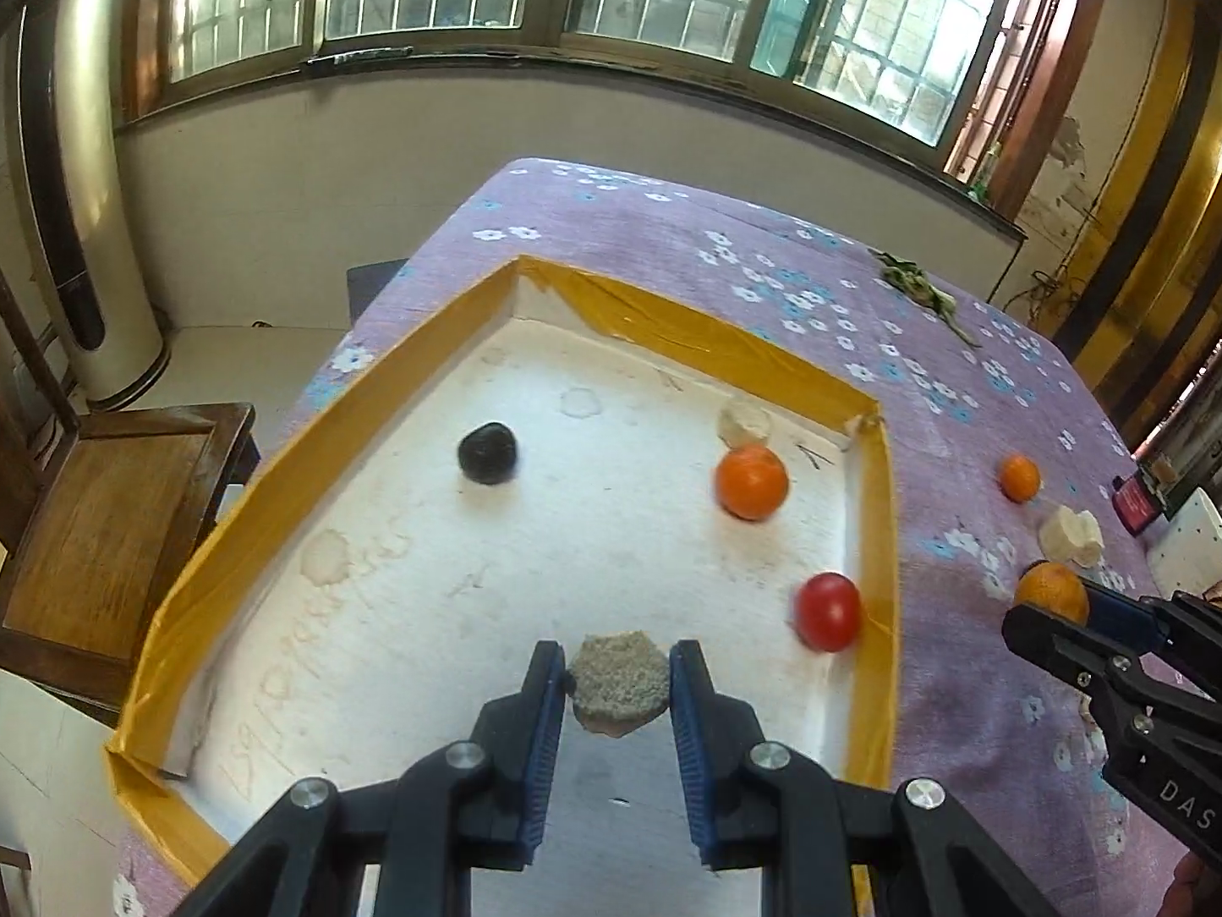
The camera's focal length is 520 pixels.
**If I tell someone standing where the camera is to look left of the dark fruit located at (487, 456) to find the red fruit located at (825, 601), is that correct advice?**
No

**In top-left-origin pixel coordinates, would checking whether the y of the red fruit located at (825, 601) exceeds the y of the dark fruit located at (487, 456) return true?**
Yes

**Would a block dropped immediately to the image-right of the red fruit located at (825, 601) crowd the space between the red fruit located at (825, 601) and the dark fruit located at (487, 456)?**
No

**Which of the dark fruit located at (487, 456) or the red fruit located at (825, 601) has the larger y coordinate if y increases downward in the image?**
The red fruit

